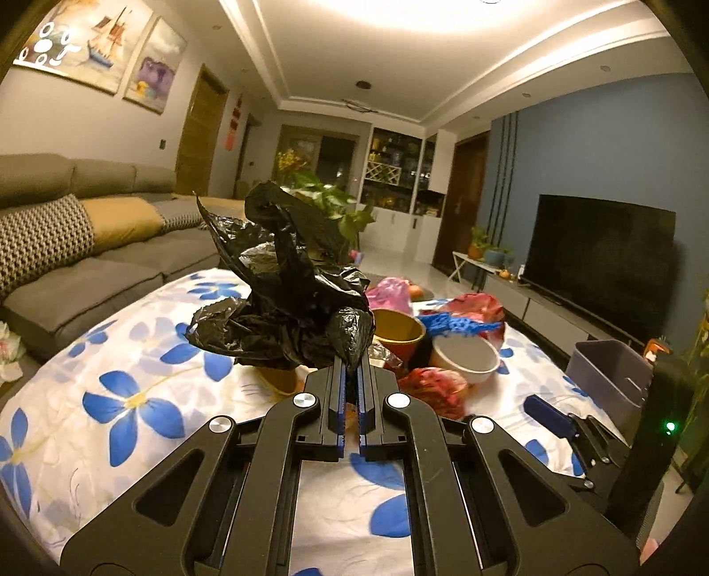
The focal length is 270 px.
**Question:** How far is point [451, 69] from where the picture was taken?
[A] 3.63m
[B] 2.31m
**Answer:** [B]

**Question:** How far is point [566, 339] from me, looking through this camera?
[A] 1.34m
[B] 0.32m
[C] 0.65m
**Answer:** [A]

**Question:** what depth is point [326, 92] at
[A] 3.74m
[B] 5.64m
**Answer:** [A]

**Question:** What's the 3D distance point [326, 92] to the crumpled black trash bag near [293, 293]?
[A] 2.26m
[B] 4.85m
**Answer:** [B]

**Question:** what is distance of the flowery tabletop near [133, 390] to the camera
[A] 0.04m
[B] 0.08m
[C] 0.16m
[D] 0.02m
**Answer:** [C]

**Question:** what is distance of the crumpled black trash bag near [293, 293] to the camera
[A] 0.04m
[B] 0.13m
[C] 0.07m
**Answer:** [B]

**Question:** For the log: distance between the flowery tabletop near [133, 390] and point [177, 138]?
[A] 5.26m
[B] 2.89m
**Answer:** [B]

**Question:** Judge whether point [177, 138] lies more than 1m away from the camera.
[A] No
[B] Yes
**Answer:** [B]

